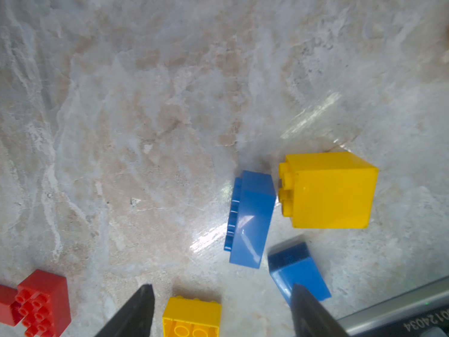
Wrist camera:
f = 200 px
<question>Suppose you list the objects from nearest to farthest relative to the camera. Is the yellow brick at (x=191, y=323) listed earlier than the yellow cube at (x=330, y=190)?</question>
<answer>no</answer>
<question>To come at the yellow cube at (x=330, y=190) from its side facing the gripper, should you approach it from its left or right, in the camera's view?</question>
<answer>left</answer>
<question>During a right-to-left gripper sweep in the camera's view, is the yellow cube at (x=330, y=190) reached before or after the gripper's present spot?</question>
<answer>before</answer>
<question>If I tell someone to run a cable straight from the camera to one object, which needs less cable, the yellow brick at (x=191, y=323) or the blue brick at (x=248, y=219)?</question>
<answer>the blue brick</answer>
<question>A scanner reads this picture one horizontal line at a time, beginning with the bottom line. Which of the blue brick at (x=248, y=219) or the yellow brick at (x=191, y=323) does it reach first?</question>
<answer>the yellow brick</answer>
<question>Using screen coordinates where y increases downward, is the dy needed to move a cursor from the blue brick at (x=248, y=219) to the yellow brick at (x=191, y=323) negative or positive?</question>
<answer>positive</answer>
